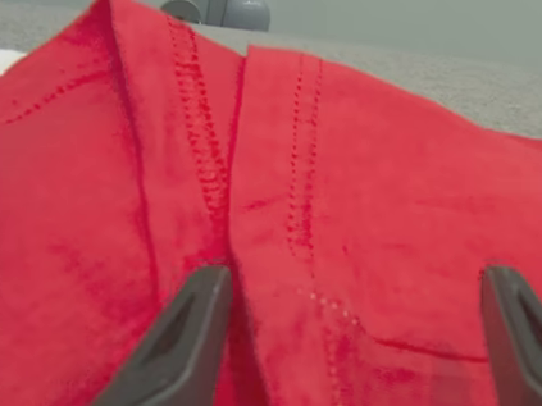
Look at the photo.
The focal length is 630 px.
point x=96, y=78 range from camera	16.0 centimetres
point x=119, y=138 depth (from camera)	14.8 centimetres
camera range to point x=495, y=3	60.2 centimetres
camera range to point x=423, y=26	60.8 centimetres
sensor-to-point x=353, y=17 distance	59.5 centimetres
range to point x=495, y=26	61.2 centimetres
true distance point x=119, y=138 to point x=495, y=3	55.0 centimetres
